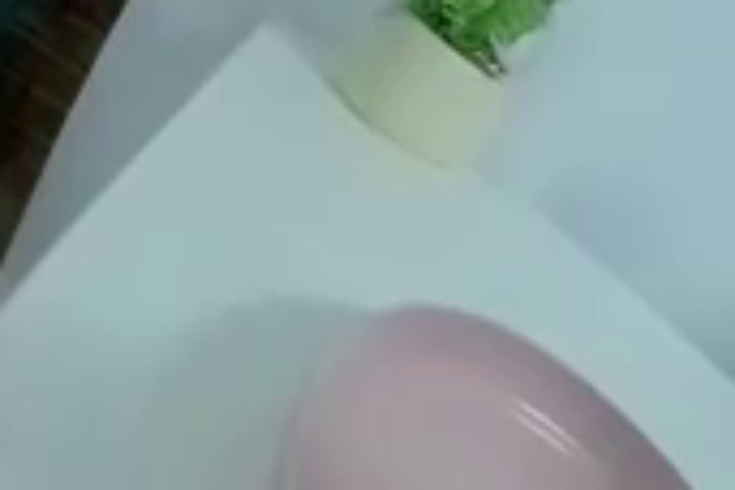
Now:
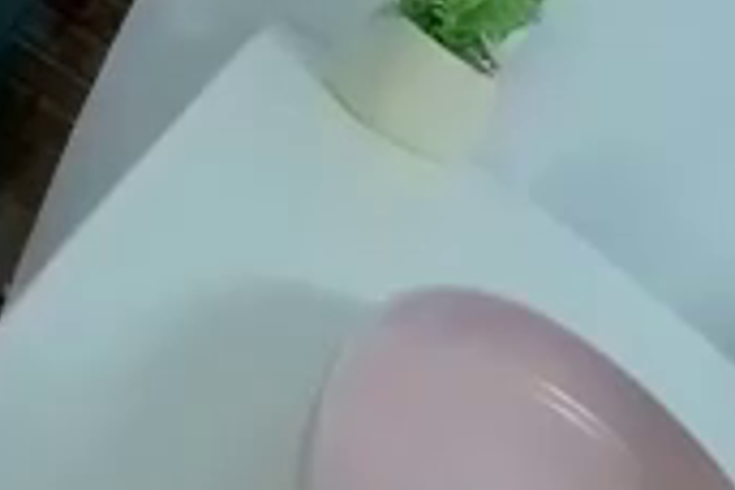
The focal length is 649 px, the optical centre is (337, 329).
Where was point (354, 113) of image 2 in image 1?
[357, 113]
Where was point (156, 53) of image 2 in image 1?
[155, 45]
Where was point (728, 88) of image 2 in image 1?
[732, 101]
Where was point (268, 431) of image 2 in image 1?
[266, 445]
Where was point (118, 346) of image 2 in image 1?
[107, 349]
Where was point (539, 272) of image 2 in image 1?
[540, 282]
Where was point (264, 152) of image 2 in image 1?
[265, 148]
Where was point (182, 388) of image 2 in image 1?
[176, 397]
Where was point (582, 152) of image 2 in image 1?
[585, 161]
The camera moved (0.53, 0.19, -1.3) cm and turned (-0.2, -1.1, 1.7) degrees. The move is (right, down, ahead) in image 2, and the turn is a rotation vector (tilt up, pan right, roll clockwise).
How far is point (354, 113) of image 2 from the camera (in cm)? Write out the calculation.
Same point in image 1: (357, 113)
Lens distortion: small
Corrected for the turn = (357, 113) rotated by (0.2, 1.1, -1.7) degrees = (363, 110)
Shift in x = 363 - 354 = 9 px, too small to triangulate
Depth by eye ≈ 46.5 cm
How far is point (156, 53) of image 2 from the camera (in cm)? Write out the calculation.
Same point in image 1: (155, 45)
Lens distortion: too large to triangulate
Depth by eye ≈ 57.8 cm
